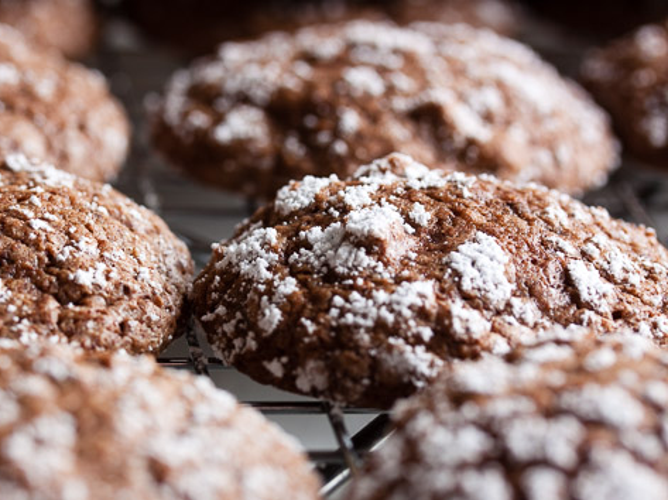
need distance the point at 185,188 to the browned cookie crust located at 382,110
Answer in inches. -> 1.2 in.
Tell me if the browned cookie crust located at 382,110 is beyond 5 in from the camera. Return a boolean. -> True
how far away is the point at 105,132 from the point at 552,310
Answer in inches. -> 3.0 in.
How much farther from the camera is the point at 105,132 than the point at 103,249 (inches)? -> 1.7 in.
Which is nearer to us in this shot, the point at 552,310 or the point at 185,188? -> The point at 552,310.
